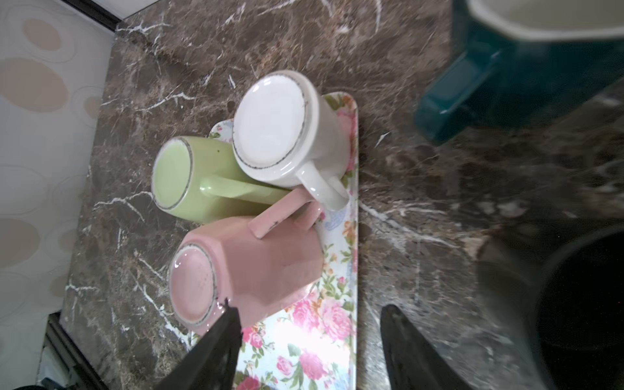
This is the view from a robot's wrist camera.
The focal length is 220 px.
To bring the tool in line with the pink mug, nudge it left.
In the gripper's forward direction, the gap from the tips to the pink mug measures 47 mm.
